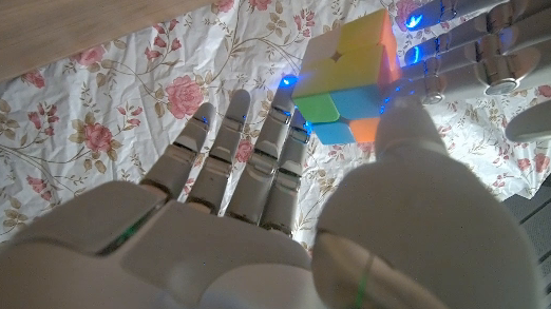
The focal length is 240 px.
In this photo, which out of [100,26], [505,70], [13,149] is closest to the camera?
[505,70]

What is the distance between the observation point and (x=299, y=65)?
568mm

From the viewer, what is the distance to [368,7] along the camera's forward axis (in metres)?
0.593

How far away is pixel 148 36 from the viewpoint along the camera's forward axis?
0.473 m

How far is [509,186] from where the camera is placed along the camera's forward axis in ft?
2.654

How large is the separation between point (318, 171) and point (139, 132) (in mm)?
438

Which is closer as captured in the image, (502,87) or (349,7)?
(502,87)

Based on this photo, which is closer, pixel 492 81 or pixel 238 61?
pixel 492 81

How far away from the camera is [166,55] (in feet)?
1.602

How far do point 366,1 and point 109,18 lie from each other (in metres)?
0.549

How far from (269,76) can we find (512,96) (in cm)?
74.0

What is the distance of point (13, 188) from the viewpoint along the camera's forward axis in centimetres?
43.7

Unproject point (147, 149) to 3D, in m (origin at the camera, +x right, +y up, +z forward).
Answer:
(-0.283, 0.011, 0.502)

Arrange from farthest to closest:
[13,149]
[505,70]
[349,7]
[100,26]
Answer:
[349,7] > [13,149] > [100,26] > [505,70]

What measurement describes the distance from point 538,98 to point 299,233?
0.826 metres

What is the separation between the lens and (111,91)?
1.518 feet

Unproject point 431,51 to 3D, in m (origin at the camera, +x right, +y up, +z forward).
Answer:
(0.117, 0.072, 0.188)

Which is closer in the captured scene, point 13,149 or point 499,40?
point 499,40

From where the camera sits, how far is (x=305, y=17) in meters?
0.562

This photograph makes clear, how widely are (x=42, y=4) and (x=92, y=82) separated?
20.5 cm

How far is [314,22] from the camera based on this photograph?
567mm

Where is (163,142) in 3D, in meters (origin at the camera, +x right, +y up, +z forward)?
(-0.250, 0.024, 0.509)

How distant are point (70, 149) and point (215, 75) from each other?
1.088 feet
